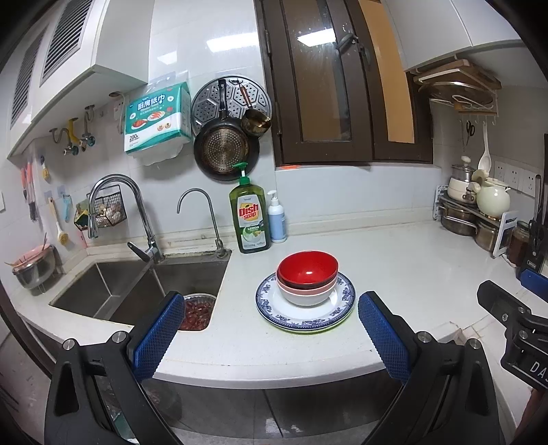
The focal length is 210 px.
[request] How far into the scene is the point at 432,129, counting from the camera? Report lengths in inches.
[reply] 24.9in
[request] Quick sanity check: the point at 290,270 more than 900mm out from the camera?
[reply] No
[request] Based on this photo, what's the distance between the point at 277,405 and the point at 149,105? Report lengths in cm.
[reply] 84.5cm
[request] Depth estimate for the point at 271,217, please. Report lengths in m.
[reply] 0.666m
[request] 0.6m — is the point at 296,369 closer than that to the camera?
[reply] Yes
